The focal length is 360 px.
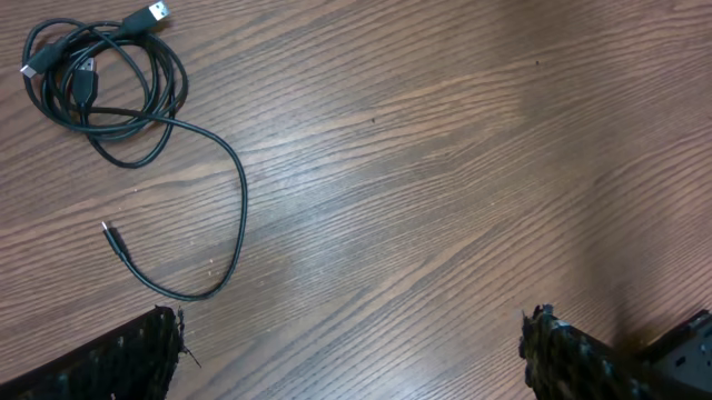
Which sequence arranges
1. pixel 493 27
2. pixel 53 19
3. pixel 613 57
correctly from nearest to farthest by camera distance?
pixel 53 19 < pixel 493 27 < pixel 613 57

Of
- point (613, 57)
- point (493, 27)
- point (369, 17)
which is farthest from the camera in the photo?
point (613, 57)

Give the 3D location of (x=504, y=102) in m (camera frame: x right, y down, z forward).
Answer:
(0.165, -0.110, 0.403)

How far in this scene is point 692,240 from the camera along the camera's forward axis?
17.72 inches

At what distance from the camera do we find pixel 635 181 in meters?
0.44

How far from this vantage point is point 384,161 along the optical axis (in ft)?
1.19

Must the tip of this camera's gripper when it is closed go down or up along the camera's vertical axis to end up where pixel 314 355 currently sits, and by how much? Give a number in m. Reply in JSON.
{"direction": "down", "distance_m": 0.108}

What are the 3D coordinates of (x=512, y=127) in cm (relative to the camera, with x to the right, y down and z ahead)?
(17.3, -8.2, 40.2)

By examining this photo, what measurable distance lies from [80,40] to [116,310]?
0.740 feet

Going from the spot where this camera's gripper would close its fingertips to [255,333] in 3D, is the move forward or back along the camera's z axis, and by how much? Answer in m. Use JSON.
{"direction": "forward", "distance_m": 0.224}

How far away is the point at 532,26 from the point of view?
422 millimetres

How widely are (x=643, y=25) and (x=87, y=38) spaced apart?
2.056 feet

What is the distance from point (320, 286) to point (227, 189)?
12.3 cm

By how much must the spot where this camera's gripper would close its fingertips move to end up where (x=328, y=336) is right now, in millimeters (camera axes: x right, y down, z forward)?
(-26, 92, 239)

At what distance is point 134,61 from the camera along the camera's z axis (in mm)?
316

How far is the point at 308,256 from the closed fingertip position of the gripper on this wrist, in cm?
24.6

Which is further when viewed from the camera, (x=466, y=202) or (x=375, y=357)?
(x=466, y=202)

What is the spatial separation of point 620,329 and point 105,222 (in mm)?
541

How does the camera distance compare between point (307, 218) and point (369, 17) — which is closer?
point (307, 218)

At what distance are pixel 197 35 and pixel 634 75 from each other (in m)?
0.51

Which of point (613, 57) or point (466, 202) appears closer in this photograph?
point (466, 202)

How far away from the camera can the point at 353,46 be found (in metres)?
0.37

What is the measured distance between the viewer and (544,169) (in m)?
0.41

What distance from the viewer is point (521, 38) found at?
16.39 inches

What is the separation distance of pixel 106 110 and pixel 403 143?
0.27 meters

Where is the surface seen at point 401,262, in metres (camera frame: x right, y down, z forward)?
(0.043, 0.061, 0.357)

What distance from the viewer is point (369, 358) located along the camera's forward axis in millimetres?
341
